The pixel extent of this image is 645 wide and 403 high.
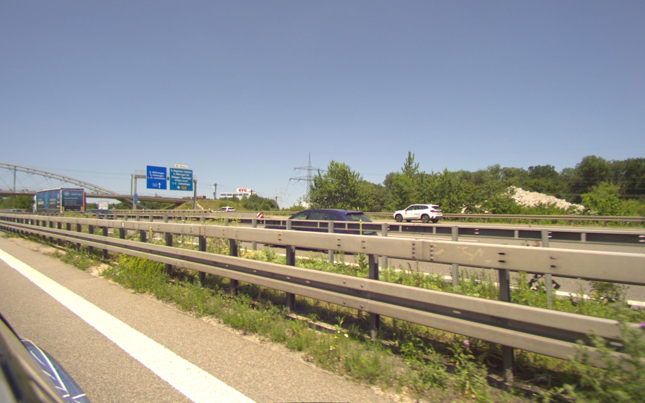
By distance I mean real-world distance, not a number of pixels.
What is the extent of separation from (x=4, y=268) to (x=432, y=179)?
3648 cm

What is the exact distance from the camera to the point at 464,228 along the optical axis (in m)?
5.52

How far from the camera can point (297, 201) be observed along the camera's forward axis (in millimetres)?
54332

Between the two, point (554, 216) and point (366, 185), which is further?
point (366, 185)

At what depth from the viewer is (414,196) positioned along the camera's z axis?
124 feet

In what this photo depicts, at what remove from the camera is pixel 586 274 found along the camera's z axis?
230 cm

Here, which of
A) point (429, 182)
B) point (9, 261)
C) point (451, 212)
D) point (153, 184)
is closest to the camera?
point (9, 261)

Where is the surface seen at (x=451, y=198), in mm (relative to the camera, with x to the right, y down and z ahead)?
(13537, -215, 33916)

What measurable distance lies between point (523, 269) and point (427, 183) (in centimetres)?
3612

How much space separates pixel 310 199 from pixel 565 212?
31.3 meters

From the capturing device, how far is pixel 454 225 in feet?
18.8

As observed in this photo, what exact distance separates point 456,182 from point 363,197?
578 inches

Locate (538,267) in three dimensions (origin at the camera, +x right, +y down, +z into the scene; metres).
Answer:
(1.65, 0.48, 2.50)

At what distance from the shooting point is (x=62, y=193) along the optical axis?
142 ft

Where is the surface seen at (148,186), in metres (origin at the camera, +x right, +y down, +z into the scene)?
(-34.28, -2.74, 67.89)

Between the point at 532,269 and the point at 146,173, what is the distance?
75.0 metres

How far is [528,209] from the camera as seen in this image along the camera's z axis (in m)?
29.9

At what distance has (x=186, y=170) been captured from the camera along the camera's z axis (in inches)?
2921

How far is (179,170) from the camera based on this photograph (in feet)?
240

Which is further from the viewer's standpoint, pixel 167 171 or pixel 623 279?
pixel 167 171

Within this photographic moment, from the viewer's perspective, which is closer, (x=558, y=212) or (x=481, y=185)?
(x=558, y=212)

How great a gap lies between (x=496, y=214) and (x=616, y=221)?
10106 mm

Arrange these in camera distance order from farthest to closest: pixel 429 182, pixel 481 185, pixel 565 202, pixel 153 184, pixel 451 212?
pixel 153 184, pixel 565 202, pixel 429 182, pixel 481 185, pixel 451 212
